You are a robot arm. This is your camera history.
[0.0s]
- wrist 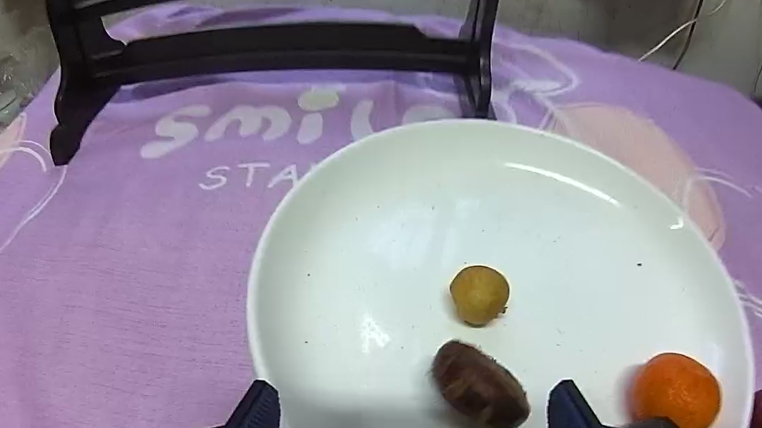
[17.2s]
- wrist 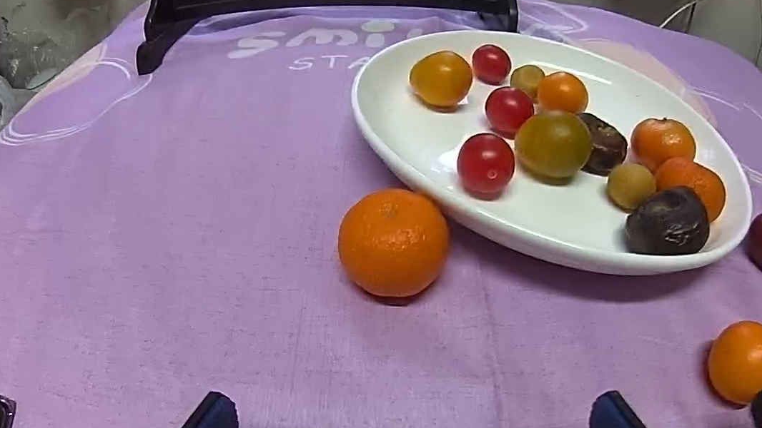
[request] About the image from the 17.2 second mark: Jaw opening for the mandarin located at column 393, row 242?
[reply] about 4.5 cm
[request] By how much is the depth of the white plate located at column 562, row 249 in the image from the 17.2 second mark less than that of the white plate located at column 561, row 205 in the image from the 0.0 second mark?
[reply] 10.1 cm
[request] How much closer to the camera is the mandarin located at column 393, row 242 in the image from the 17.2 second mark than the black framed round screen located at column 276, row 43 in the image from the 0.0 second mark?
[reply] 13.3 cm
